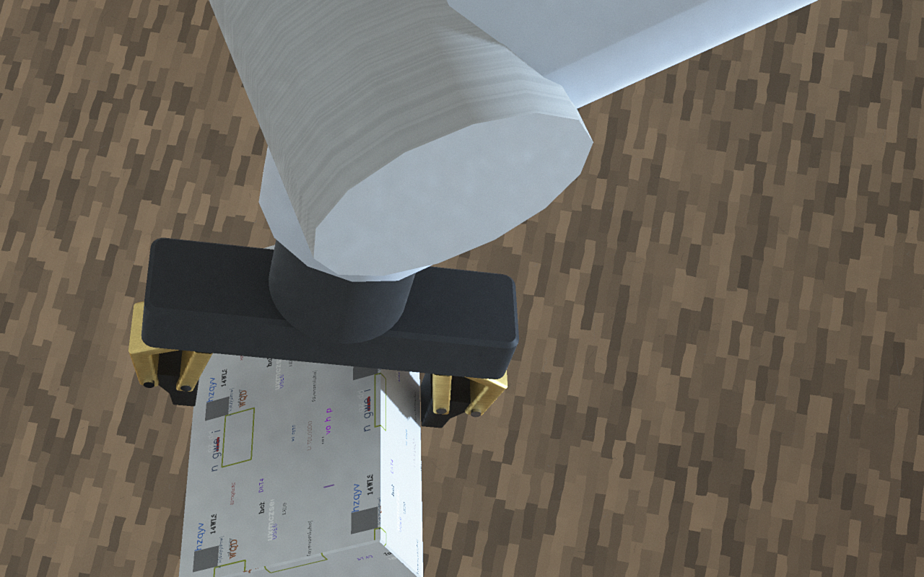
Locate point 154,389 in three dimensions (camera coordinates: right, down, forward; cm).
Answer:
(-40.8, 13.4, 203.3)

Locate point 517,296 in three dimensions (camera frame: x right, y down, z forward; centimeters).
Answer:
(7.4, 1.0, 202.7)

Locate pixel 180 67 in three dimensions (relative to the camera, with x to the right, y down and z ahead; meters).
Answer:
(-0.402, -0.316, 2.186)

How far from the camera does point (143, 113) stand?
216.8 centimetres

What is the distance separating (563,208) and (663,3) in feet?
5.275

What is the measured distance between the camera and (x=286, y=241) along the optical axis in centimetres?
53.6

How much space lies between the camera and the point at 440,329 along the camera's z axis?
1.971 feet

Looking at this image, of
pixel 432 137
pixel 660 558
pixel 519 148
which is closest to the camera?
pixel 432 137

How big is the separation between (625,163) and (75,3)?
84.1 cm

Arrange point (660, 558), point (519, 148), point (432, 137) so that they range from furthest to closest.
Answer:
point (660, 558)
point (519, 148)
point (432, 137)

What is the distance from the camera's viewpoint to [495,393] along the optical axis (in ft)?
2.104

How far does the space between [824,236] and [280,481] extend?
149.7 cm

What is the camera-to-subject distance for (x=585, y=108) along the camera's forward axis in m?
2.105

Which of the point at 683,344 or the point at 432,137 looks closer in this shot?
the point at 432,137

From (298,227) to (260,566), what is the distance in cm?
15.9

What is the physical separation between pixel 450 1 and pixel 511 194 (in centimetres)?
7.1

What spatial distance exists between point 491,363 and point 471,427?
1.371m

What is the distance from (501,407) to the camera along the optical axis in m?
1.980

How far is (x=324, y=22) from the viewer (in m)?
0.461

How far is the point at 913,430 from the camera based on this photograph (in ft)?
6.299

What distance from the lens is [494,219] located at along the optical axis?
514mm

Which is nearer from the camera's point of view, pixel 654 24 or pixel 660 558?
pixel 654 24
